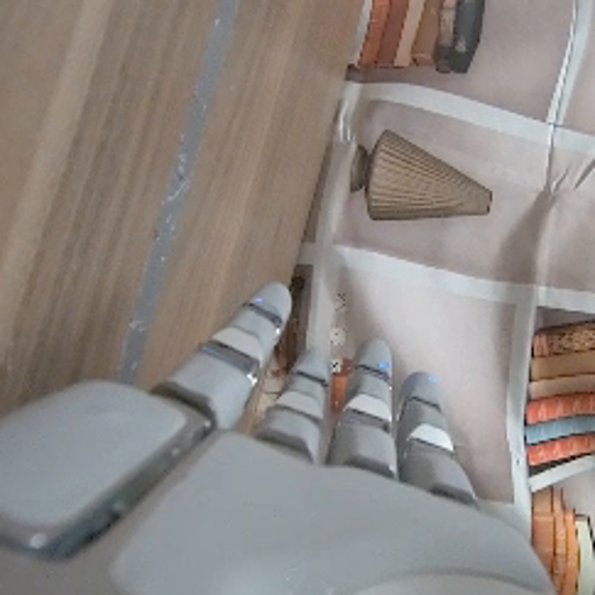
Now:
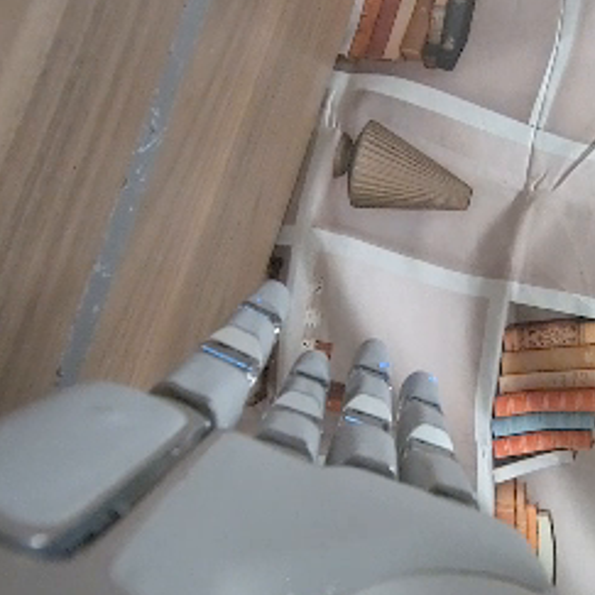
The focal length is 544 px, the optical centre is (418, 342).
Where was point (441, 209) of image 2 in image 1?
[462, 215]
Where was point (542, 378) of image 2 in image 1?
[573, 382]
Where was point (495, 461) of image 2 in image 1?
[530, 468]
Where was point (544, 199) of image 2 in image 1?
[566, 198]
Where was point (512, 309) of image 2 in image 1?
[540, 314]
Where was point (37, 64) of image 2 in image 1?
[69, 134]
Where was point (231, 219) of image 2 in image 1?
[255, 247]
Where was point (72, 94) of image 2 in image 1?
[103, 157]
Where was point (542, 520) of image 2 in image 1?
[580, 525]
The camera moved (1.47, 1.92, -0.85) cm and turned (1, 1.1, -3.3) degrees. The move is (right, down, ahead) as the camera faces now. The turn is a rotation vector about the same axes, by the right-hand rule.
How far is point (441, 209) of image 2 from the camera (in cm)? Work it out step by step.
In image 1: (462, 215)
Lens distortion: small, but non-square pixels can throw off triangulation
Depth ≈ 52.8 cm
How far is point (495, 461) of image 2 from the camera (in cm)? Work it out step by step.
In image 1: (530, 468)
Lens distortion: small, but non-square pixels can throw off triangulation
Depth ≈ 51.8 cm
